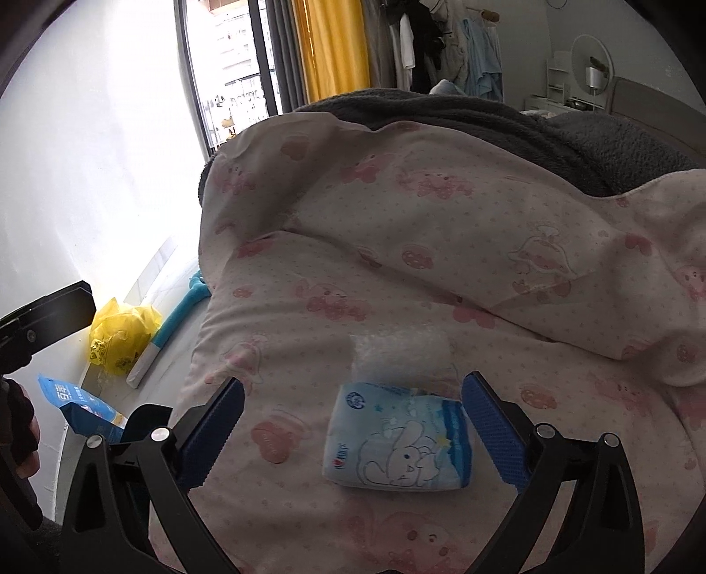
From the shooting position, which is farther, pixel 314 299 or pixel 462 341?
pixel 314 299

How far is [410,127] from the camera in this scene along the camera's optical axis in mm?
262

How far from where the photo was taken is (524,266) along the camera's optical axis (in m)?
0.17

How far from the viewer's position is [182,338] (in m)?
0.83

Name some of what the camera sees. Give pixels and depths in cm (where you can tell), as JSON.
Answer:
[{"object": "yellow plastic bag", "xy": [122, 330], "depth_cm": 69.2}, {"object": "pink quilt", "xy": [441, 247], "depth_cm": 21.2}, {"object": "blue packet", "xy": [78, 408]}]

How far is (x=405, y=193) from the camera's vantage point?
23.1 cm

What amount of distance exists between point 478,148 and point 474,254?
130 millimetres

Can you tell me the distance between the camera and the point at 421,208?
0.22m

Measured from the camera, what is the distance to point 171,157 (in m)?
1.32

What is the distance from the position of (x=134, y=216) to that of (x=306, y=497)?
1.50 metres

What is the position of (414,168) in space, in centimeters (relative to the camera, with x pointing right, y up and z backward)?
(6.1, 12.6, -23.8)

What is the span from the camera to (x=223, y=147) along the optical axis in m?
0.28

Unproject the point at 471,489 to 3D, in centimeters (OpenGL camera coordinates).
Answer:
(6.3, -10.1, -10.6)

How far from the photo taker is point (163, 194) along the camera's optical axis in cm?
126.3

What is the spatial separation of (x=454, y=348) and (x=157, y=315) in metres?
1.04

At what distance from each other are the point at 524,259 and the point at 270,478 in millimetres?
222

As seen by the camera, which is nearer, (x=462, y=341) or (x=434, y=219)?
(x=462, y=341)

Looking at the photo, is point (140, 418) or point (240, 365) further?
point (140, 418)
